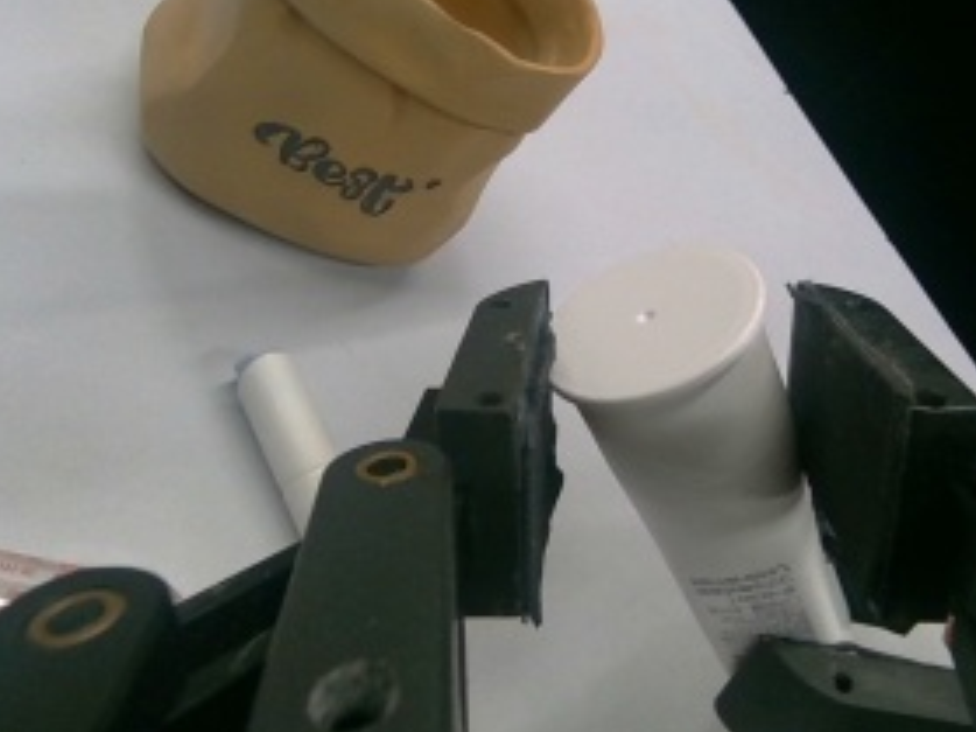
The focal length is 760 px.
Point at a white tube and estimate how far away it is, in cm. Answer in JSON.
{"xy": [288, 429], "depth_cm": 15.4}
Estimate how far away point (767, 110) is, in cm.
47.2
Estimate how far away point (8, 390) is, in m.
0.134
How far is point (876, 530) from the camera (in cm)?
8.0
